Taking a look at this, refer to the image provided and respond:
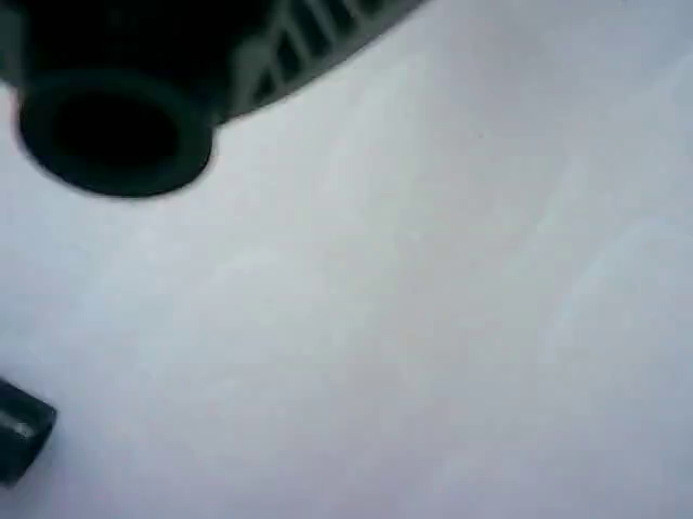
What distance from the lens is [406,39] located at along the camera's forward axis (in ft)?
0.81

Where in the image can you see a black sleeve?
(114, 136)
